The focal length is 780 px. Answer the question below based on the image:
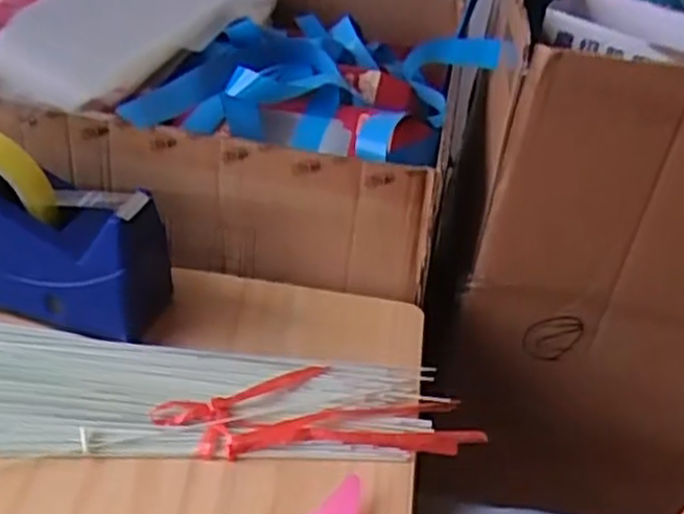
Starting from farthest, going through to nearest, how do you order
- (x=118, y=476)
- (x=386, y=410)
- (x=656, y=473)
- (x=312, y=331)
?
(x=656, y=473), (x=312, y=331), (x=386, y=410), (x=118, y=476)

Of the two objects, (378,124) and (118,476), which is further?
(378,124)

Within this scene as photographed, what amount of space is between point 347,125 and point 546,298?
213 millimetres

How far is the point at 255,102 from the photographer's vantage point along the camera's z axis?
64.3cm

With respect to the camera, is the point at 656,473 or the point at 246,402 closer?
the point at 246,402

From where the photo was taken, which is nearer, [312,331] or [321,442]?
[321,442]

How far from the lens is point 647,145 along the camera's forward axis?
0.543m

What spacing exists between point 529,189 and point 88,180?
0.344 meters

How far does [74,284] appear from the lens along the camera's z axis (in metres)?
0.520

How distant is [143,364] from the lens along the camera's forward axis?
0.519 meters

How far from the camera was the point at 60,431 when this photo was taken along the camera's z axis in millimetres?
470

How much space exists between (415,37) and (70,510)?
2.528 ft

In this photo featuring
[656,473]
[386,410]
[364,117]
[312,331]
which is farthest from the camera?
[656,473]

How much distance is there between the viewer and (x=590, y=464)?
72.8 cm

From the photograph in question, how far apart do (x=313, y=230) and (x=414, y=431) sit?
192 mm

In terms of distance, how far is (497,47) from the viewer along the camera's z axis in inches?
27.27

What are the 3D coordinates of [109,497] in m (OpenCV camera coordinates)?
(-0.138, 0.143, 0.449)

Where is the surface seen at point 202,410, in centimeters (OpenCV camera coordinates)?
(-8.9, 9.7, 48.5)

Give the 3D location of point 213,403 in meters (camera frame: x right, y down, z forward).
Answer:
(-0.082, 0.094, 0.490)

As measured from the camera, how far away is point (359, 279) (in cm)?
62.4

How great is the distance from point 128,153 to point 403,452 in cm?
31.3

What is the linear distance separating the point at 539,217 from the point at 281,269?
0.676ft

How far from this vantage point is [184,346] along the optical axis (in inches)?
21.18
